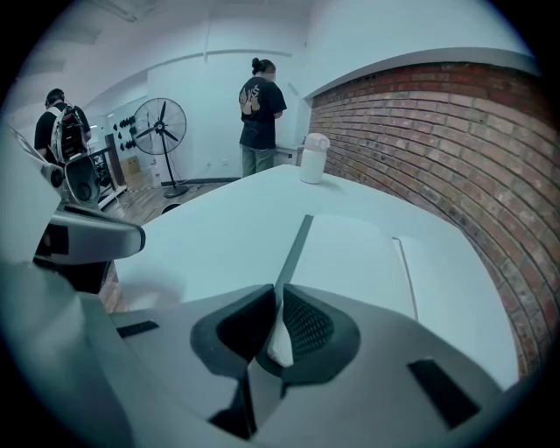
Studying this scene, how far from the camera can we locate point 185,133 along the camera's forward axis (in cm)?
158.9

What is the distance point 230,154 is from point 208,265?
87.51 inches

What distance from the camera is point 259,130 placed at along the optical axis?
103.6cm

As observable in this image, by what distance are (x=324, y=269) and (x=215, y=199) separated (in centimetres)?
24.0

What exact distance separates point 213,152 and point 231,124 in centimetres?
52.9

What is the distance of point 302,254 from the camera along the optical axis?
0.16m

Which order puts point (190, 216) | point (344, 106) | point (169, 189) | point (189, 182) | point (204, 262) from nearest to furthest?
point (204, 262), point (190, 216), point (344, 106), point (169, 189), point (189, 182)

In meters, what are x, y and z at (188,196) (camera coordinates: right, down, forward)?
(-1.399, -0.380, 1.773)

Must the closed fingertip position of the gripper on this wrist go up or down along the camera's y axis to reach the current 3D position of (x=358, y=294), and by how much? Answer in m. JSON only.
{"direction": "down", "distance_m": 0.028}

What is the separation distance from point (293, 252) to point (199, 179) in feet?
8.24

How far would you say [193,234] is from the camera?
0.572 feet

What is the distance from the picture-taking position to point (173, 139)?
1.39 meters

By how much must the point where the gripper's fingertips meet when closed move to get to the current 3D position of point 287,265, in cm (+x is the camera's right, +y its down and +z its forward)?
(1.6, -0.2, 4.1)

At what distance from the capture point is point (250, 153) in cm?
121.2

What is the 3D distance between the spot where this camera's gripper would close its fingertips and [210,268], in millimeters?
77

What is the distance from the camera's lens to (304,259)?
153 millimetres

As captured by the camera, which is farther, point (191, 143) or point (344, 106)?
point (191, 143)

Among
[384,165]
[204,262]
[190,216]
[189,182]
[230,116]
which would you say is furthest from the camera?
[189,182]

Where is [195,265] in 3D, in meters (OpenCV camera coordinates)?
(-0.098, 0.052, 0.135)

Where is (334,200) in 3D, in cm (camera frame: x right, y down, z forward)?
(13.0, -4.8, 29.7)

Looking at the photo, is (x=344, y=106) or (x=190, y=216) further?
(x=344, y=106)

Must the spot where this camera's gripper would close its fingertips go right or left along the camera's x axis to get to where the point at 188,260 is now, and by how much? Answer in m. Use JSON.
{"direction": "left", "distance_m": 0.104}

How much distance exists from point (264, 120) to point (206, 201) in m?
1.12

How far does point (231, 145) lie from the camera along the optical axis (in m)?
1.84

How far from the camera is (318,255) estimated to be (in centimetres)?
15.8

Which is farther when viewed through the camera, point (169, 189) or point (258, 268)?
point (169, 189)

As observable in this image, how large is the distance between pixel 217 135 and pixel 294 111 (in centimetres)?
122.3
